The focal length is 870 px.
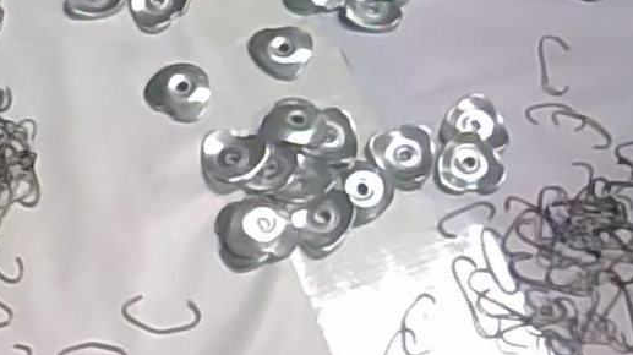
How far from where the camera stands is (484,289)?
1.521 feet

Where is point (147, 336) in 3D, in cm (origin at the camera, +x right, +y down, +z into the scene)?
(-8.3, 7.8, 42.9)

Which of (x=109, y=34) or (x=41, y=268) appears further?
(x=109, y=34)

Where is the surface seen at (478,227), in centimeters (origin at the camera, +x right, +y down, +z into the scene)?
(8.4, 2.6, 47.8)

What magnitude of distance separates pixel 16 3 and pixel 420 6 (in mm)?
245

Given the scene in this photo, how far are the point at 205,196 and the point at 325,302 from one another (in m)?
0.08

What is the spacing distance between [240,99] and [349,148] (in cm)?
6.8

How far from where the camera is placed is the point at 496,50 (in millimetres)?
534

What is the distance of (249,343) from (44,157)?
14.8 cm

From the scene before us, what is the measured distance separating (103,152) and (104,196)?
0.087ft

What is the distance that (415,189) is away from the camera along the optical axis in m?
0.48

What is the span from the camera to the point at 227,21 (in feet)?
1.70

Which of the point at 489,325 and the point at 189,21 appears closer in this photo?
the point at 489,325

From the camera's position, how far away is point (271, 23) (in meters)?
0.52

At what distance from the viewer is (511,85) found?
1.714ft

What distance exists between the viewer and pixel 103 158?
0.47m

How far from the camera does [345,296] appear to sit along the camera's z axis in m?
0.45

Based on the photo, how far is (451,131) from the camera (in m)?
0.50

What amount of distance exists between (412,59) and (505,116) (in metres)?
0.06

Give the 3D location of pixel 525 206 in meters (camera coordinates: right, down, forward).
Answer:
(0.111, 0.015, 0.488)

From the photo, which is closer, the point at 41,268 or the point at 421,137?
the point at 41,268
